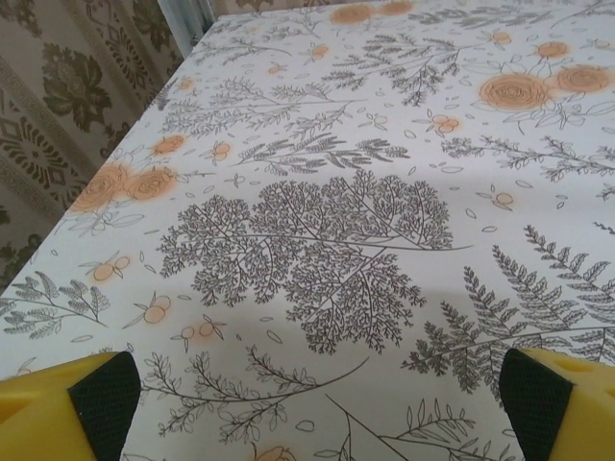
point <267, 365> depth value: 16 centimetres.
nearer the camera, point <443, 271> or point <337, 413>: Point <337, 413>.
point <589, 331> distance from point <267, 357>: 13 centimetres.
front-most of point <368, 102>, point <267, 357>: Point <267, 357>.
distant one of point <20, 89>, point <589, 331>: Point <20, 89>.
spatial distance point <443, 271> to point <20, 89>: 32 centimetres.
